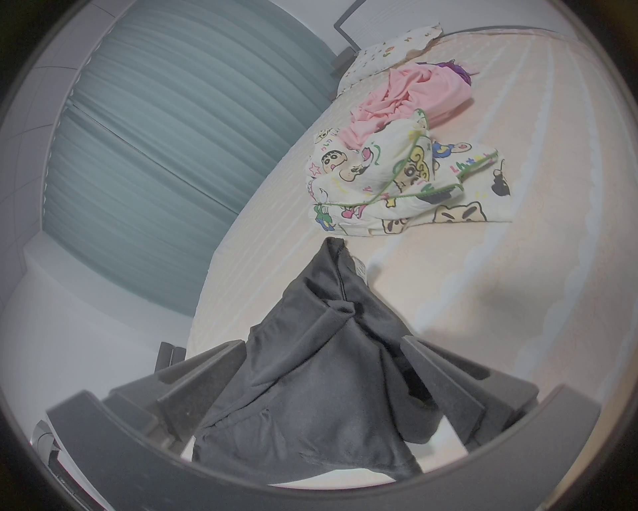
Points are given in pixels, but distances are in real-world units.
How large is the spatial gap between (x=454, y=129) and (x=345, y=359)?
31.5cm

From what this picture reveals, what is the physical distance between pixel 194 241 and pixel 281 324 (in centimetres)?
176.3

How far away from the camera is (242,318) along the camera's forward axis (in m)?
0.343

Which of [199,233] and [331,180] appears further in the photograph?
[199,233]

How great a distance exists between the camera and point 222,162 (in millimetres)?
1232

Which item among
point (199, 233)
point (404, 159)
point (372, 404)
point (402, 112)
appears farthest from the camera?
point (199, 233)

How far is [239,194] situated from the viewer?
4.669 feet

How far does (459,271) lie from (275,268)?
0.295m

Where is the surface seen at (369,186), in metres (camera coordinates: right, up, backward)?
(0.054, 0.074, -0.171)

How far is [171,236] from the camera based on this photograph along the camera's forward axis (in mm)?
1374

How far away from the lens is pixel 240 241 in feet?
2.318

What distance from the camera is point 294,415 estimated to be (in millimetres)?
129

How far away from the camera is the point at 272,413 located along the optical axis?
14.6 cm

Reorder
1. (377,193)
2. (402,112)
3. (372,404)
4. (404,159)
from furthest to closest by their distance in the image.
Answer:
(402,112)
(377,193)
(404,159)
(372,404)

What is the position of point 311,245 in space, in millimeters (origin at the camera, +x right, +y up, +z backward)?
(-11, 18, -284)

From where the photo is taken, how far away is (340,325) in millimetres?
151

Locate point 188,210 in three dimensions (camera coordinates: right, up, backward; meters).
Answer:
(-1.201, 0.423, -1.327)

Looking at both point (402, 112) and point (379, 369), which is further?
point (402, 112)

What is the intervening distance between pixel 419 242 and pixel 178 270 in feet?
7.148

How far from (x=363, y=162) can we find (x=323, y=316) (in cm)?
16.8

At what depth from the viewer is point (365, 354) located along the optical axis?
12.0cm

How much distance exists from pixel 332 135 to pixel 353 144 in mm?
49

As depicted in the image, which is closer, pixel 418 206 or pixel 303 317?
pixel 418 206
